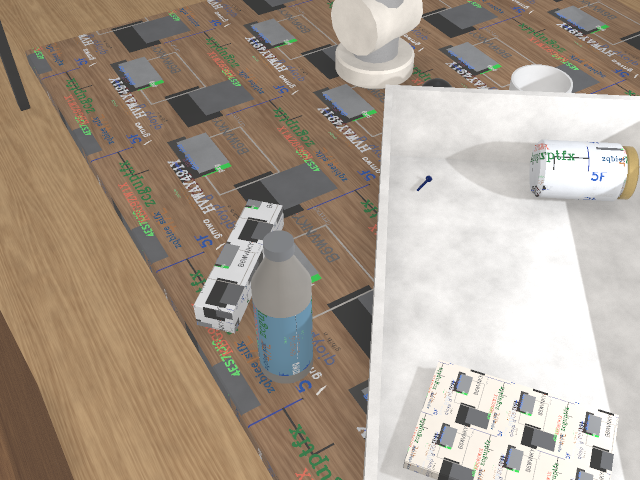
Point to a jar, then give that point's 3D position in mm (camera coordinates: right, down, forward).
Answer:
(583, 170), at (348, -92, 968)

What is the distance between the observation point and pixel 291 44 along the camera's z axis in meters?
1.328

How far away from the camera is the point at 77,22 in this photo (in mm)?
3201

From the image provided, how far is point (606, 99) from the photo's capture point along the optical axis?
99.3cm

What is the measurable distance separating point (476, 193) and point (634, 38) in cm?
55.2

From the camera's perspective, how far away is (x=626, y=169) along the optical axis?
96.7cm

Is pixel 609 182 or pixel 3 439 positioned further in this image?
pixel 609 182

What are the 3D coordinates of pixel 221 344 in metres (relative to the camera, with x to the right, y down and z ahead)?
(-0.115, 0.122, 0.856)

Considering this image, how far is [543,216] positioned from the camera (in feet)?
3.282

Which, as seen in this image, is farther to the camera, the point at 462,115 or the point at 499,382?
the point at 462,115

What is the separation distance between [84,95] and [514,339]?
0.801 metres

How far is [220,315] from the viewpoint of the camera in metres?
0.849

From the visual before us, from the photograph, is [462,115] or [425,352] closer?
[425,352]

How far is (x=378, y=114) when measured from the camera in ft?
3.853

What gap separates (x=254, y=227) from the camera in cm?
93.9

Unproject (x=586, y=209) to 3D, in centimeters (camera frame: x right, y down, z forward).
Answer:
(36.8, -4.2, 101.0)

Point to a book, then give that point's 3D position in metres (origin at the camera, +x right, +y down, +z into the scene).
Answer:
[507,432], at (0.193, 0.198, 0.754)

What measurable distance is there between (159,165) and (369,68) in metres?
0.382

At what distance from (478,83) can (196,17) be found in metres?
0.554
